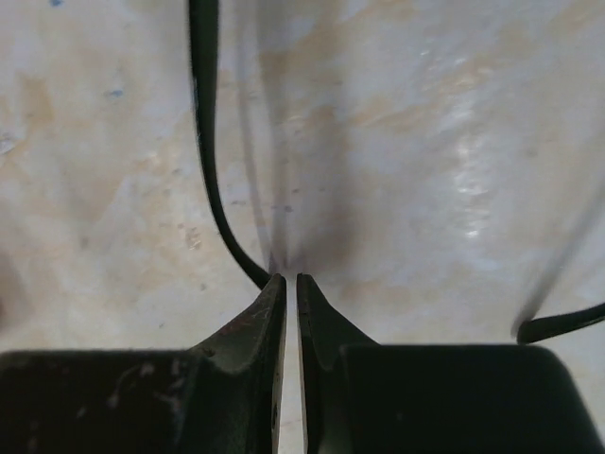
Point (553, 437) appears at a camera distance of three centimetres.
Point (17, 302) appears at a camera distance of nineteen centimetres.
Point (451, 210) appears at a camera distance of thirteen centimetres.
